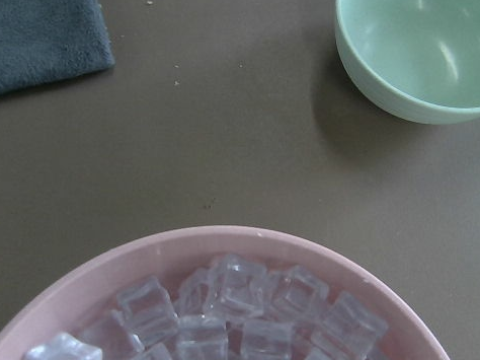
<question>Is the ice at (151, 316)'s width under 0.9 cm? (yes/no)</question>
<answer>no</answer>
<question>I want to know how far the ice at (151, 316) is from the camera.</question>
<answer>20.9 cm</answer>
